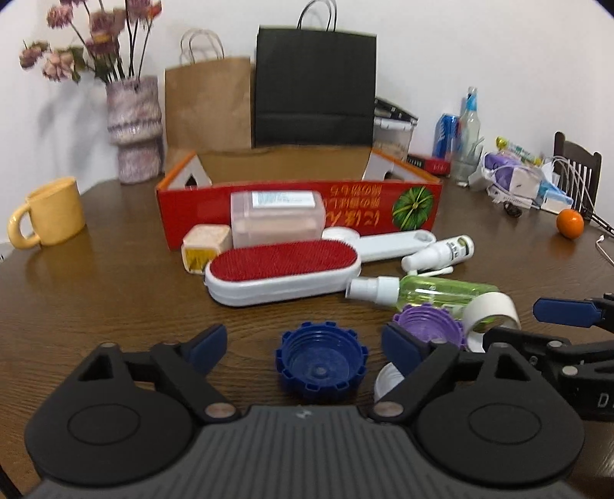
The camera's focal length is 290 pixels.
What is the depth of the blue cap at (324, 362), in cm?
16.7
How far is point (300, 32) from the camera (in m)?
0.452
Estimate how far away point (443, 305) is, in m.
0.196
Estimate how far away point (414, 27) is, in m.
0.536
